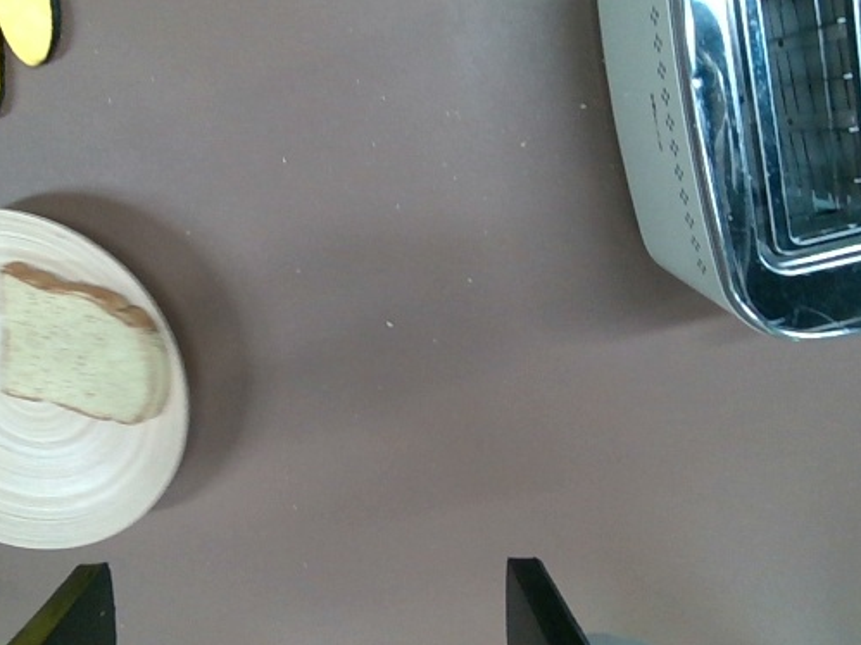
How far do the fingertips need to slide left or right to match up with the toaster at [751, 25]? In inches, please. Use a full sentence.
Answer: The left/right gap between the gripper fingers and the toaster at [751, 25] measures 7 inches right.
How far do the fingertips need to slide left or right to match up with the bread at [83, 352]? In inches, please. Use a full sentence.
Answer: The left/right gap between the gripper fingers and the bread at [83, 352] measures 8 inches left.
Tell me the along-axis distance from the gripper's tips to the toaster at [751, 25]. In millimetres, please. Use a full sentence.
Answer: Projected onto the approach axis, the distance from the fingertips to the toaster at [751, 25] comes to 147 millimetres.
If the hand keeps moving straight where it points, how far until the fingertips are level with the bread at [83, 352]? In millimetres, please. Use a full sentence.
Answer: The forward distance from the fingertips along the gripper's axis to the bread at [83, 352] is 396 millimetres.
